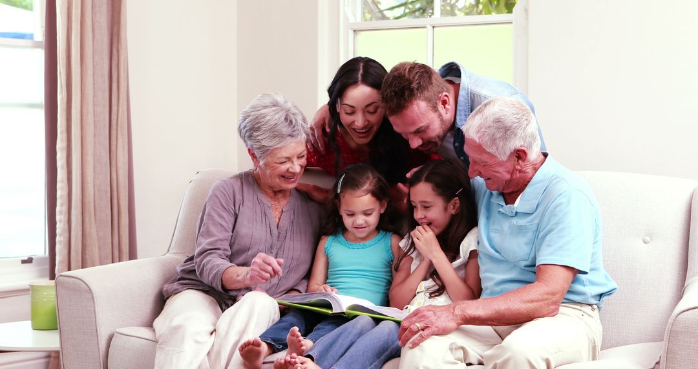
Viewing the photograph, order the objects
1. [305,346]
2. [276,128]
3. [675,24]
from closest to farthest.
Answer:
[305,346], [276,128], [675,24]

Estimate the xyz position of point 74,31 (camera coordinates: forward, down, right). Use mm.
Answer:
(3086, -702, -1259)

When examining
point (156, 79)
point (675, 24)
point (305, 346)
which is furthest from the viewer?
point (156, 79)

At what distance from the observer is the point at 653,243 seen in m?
2.12

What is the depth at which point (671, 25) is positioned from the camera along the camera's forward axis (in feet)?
9.85

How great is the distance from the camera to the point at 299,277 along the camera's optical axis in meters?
2.35

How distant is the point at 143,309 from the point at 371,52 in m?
2.22

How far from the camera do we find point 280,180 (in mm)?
2283

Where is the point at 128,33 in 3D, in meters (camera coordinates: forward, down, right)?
(3.53, -0.79, -1.16)

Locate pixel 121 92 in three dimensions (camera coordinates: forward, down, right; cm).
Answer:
(329, -45, -111)

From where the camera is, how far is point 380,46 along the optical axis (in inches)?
153

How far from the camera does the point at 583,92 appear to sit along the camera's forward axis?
318 centimetres

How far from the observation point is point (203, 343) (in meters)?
1.96

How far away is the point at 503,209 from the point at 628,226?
50 centimetres

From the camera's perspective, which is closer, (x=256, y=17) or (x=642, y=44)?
(x=642, y=44)

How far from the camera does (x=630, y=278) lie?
209 cm

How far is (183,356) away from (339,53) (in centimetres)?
234

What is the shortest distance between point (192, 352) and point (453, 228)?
2.92 feet

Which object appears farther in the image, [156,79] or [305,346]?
[156,79]

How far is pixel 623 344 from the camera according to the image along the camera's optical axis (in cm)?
204

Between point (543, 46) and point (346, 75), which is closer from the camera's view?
point (346, 75)

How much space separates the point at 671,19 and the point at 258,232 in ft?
6.85

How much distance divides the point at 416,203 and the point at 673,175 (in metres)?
1.50
